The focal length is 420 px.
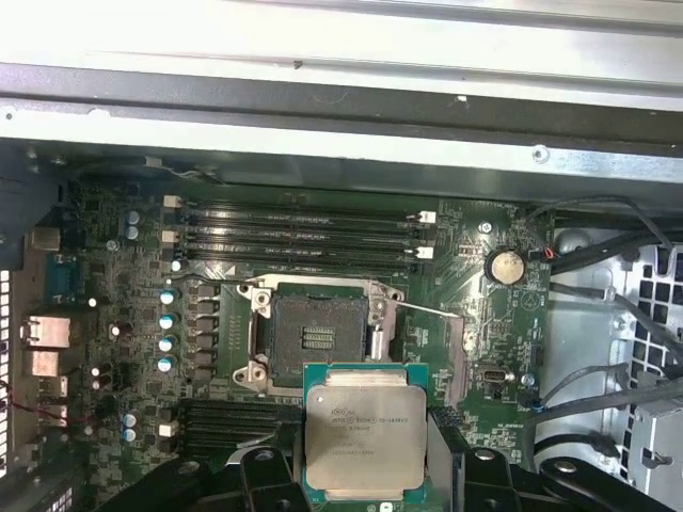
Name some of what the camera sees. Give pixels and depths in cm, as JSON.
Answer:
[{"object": "cpu", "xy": [364, 431], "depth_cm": 14.6}, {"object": "open black-framed socket", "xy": [318, 339], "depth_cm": 26.3}]

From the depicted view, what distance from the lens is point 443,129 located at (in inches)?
4.39

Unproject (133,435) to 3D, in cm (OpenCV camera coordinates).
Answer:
(-12.8, 10.8, 25.8)

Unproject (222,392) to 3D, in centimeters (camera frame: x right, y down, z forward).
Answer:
(-7.5, 8.3, 26.6)

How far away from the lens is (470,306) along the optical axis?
0.875 feet

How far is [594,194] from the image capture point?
220 mm

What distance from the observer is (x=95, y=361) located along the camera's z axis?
0.262m

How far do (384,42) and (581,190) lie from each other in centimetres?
15.8

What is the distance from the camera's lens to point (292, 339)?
0.859ft

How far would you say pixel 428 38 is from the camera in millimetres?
278

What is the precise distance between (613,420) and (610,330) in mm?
63

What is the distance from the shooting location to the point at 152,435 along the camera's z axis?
266 mm

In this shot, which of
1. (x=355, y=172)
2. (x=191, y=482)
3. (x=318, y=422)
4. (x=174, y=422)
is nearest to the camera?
(x=191, y=482)

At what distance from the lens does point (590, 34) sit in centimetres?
28.1

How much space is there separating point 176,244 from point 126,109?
14.9cm

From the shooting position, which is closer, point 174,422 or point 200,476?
point 200,476

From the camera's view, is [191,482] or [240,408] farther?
[240,408]

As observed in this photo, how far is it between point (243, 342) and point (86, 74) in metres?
0.186
